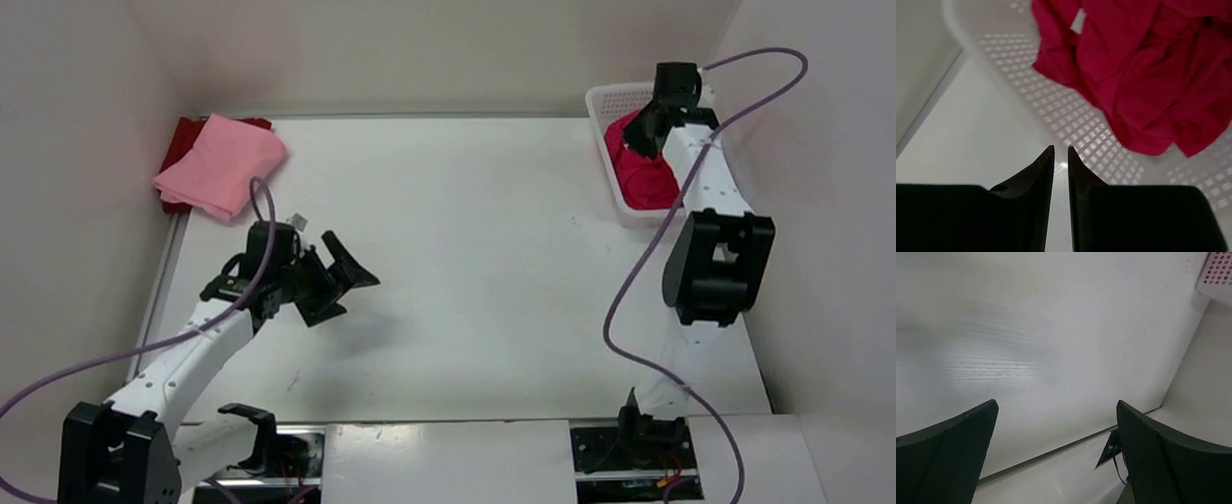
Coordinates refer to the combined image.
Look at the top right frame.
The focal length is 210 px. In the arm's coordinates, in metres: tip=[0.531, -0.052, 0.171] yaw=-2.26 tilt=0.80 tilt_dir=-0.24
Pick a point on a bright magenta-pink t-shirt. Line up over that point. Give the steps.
Bright magenta-pink t-shirt: at (1143, 78)
Where the gripper would land: (1107, 123)
Gap right in the image: about 0.044 m
Gap up in the image: about 0.055 m
Image right, in the arm's axes = (cos(yaw), sin(yaw)) = (cos(-2.26), sin(-2.26)) = (-0.636, -0.772)
Image up, in the arm's axes = (-sin(yaw), cos(yaw)) = (0.772, -0.636)
Move = gap right * image right + gap up * image up = 0.044 * (-0.636, -0.772) + 0.055 * (0.772, -0.636) = (0.014, -0.069) m
Target = tip + move = (0.531, -0.052) + (0.014, -0.069) = (0.545, -0.121) m
Length of the move = sqrt(0.014^2 + (-0.069)^2) = 0.070 m
Lined up to begin with (within 0.02 m)? 0.070 >= 0.02, so no
